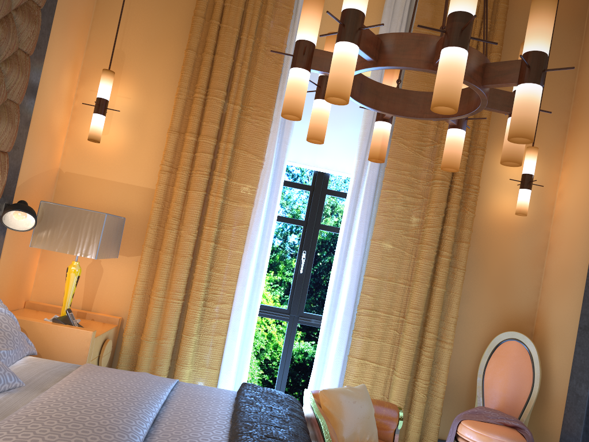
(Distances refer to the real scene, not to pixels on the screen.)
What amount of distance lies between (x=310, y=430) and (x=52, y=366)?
1477 mm

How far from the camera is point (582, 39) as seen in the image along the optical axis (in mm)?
4225

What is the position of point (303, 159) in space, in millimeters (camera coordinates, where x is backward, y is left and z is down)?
(-4246, -79, -599)

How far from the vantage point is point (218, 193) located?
376 cm

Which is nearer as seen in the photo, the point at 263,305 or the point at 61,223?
the point at 61,223

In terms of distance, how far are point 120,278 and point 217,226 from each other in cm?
85

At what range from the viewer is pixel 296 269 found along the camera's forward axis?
13.9 ft

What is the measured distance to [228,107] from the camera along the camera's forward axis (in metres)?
3.80

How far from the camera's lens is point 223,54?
3.79 metres

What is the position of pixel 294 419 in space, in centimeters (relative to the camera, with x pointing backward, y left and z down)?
(-255, 0, 94)

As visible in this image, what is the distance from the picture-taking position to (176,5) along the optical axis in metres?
3.99

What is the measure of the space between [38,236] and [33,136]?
2.32ft

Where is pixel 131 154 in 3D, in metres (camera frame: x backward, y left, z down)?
(-3.93, 1.26, -0.59)

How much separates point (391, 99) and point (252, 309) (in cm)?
204

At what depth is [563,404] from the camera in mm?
3575

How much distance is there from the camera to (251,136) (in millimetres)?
3838

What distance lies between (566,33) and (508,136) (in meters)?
3.09

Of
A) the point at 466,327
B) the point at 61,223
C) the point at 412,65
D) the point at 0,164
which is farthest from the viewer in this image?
the point at 466,327

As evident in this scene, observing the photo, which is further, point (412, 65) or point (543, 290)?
point (543, 290)

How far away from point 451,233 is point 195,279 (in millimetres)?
1939

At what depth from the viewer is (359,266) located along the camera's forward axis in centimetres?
386

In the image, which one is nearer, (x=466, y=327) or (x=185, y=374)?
(x=185, y=374)

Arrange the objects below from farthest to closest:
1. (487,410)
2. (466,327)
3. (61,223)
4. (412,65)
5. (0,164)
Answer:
(466,327) > (487,410) > (61,223) > (0,164) > (412,65)
